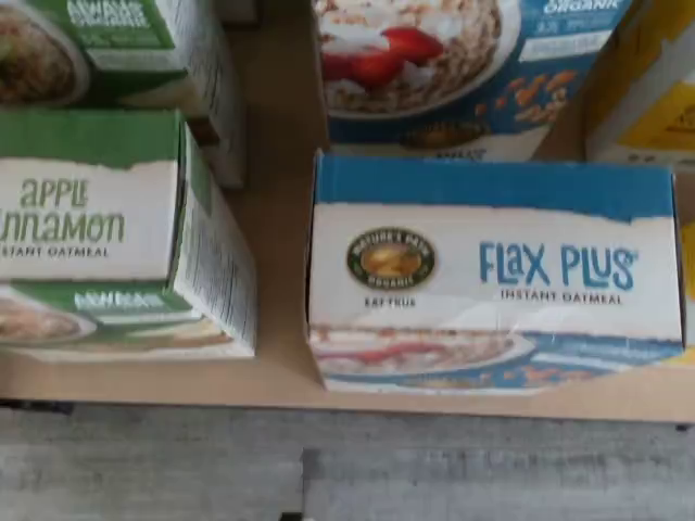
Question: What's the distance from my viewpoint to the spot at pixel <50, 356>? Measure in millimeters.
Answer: 370 mm, roughly.

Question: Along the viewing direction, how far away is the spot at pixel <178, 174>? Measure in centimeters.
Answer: Depth: 23 cm.

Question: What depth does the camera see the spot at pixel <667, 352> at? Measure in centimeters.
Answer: Close to 22 cm.

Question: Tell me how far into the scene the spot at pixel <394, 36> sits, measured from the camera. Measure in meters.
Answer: Looks like 0.27 m.

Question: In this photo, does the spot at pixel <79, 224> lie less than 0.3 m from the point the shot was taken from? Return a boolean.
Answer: True

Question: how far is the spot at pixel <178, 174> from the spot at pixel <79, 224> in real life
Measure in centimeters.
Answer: Estimated: 4 cm.

